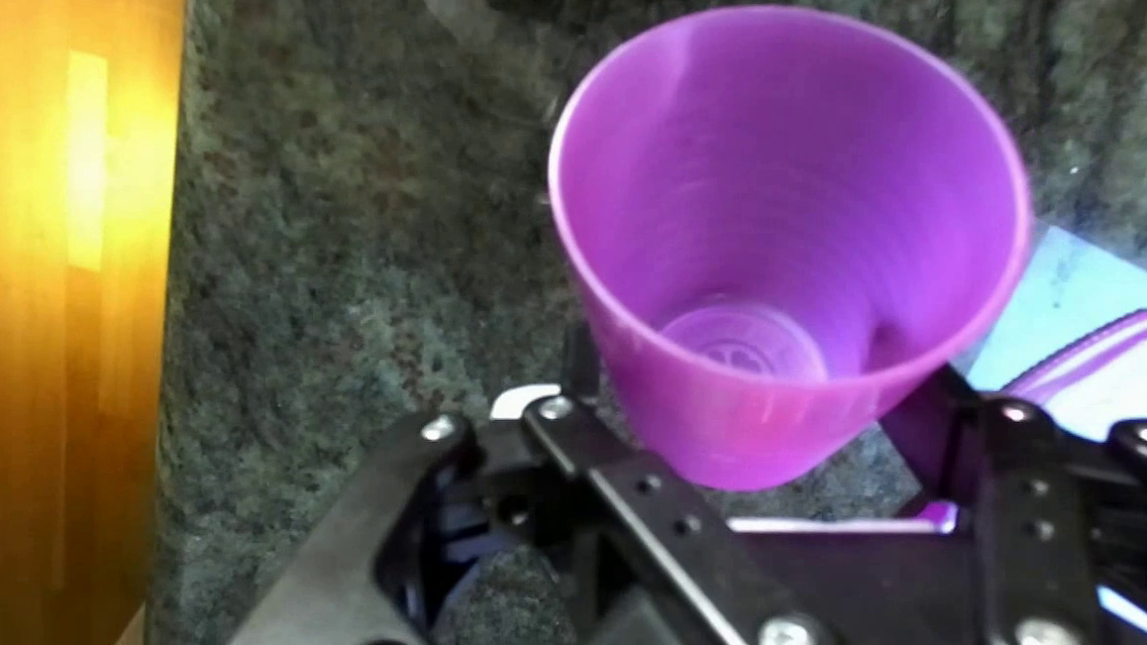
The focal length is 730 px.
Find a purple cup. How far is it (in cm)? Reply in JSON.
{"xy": [789, 192], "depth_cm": 15.7}
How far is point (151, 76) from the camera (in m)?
1.10
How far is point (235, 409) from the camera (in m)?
0.21
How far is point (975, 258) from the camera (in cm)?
12.0
